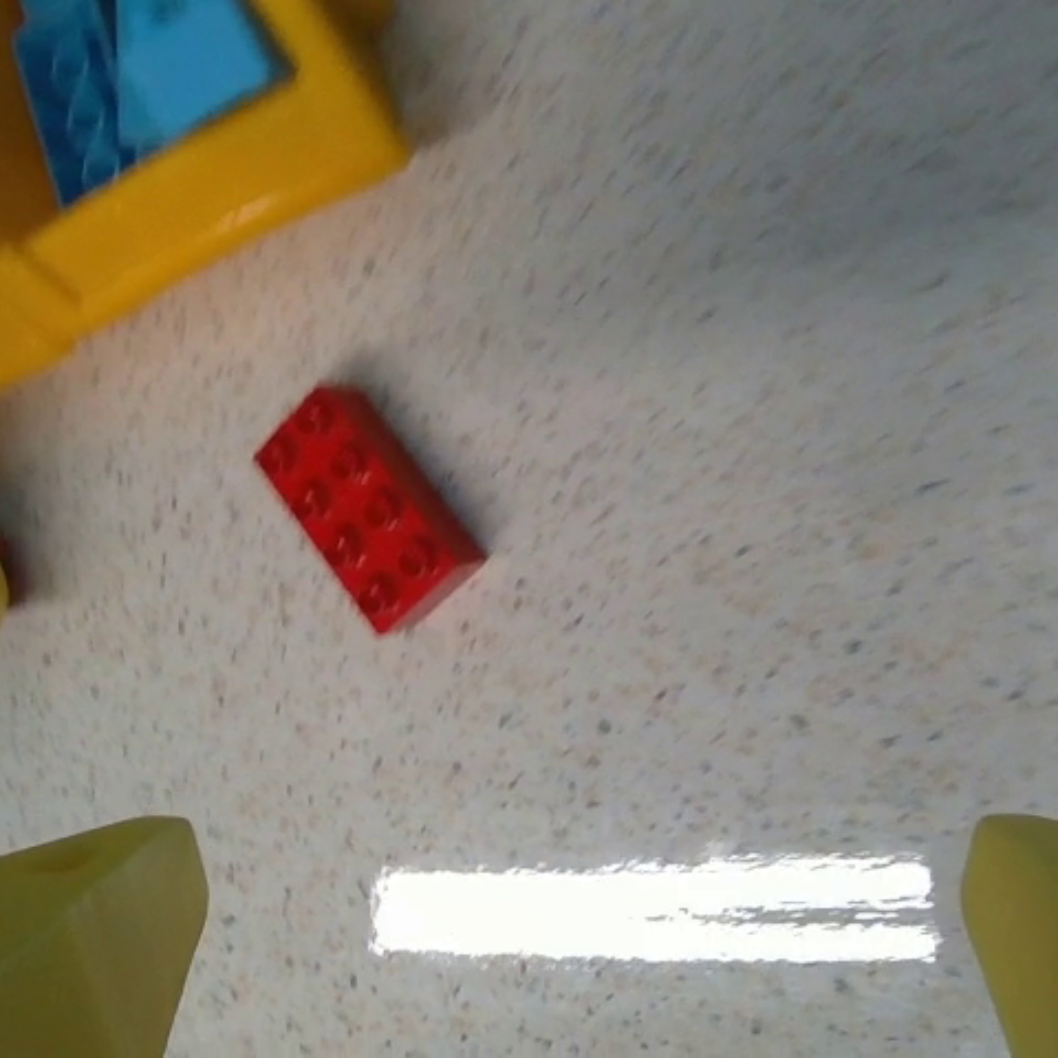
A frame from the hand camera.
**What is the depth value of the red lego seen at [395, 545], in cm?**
23 centimetres

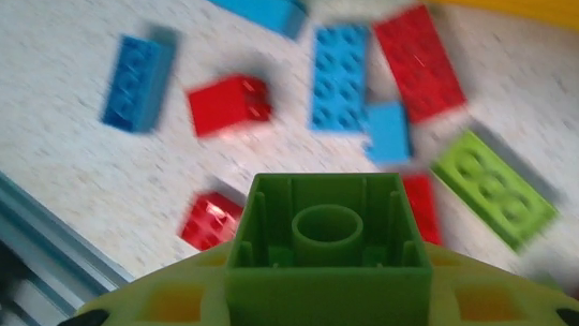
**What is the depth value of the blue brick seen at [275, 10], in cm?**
25 centimetres

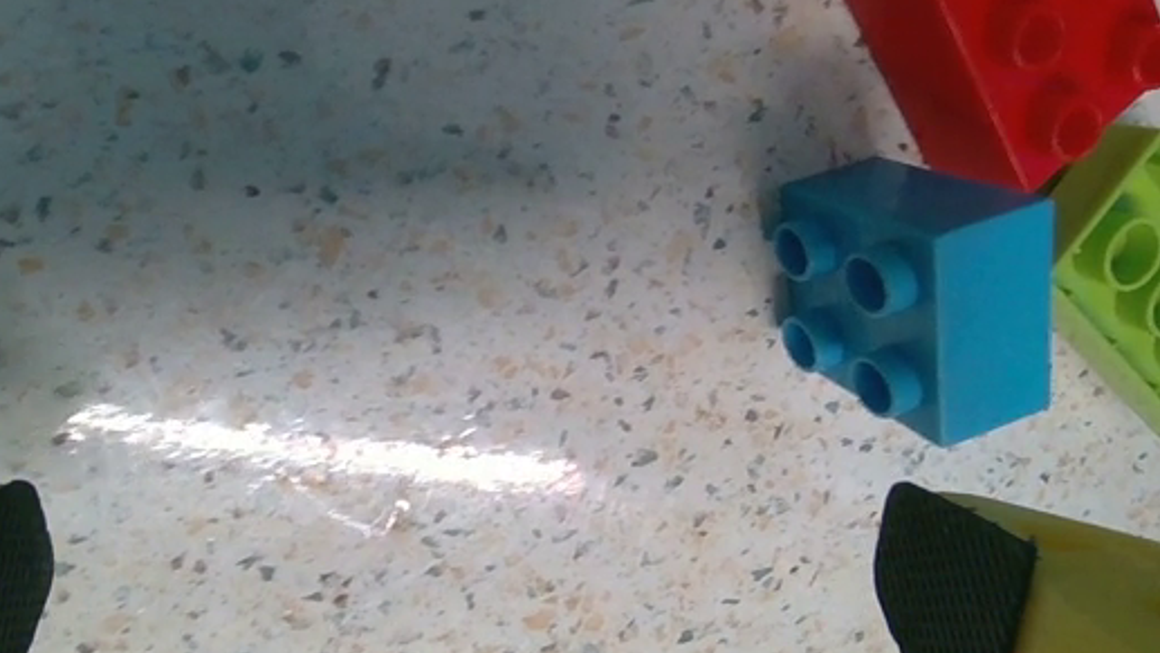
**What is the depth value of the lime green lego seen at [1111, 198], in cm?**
14 centimetres

